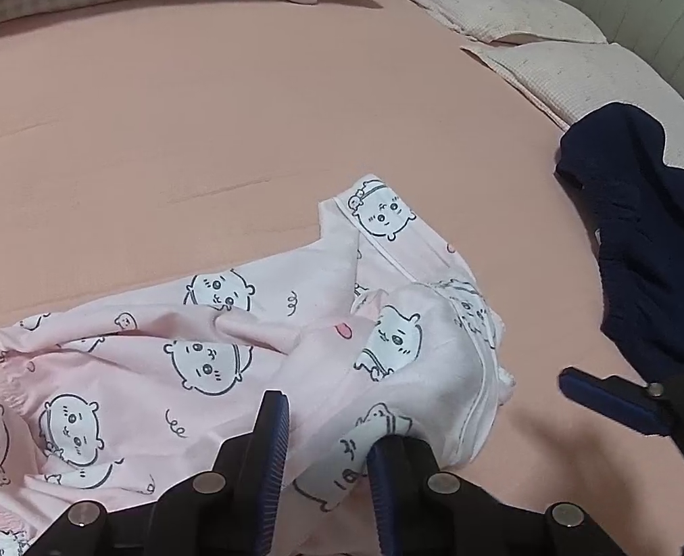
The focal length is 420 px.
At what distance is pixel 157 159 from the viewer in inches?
10.76

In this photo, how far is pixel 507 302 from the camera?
258 millimetres

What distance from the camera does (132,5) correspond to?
44.6 cm

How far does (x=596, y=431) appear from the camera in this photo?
21.4 cm

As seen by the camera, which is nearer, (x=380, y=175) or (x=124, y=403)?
(x=124, y=403)

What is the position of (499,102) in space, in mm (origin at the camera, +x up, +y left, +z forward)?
(205, -185, 429)

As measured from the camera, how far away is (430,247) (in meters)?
0.249

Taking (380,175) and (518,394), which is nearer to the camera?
(518,394)

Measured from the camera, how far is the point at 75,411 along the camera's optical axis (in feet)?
0.538

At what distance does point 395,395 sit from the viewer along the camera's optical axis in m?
0.110

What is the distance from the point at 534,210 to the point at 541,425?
0.613ft

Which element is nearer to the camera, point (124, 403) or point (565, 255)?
point (124, 403)

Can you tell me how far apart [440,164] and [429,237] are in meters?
0.107

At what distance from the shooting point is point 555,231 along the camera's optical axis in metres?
0.313

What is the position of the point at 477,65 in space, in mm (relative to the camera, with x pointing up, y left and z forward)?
(286, -184, 485)

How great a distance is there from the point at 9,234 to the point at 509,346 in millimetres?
336

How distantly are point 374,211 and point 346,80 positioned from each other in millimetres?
194

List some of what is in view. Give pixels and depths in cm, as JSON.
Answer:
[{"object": "dark navy garment", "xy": [668, 251], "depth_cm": 28.7}, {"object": "pink bed sheet", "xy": [92, 157], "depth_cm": 26.4}]
